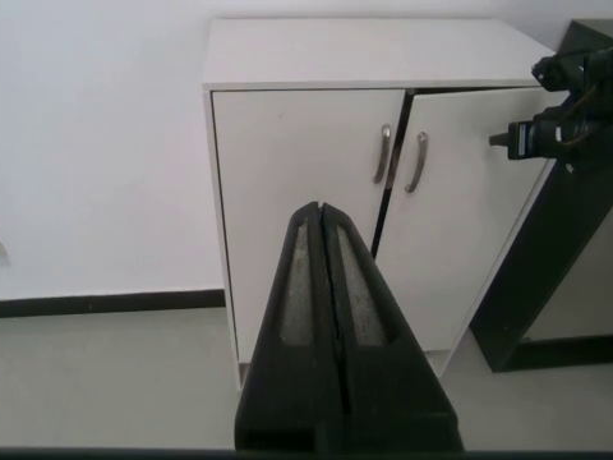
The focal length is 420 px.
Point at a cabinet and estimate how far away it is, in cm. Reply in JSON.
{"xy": [364, 51], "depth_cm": 55.6}
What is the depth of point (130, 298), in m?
1.10
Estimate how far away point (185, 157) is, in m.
0.84
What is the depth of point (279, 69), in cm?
49.9
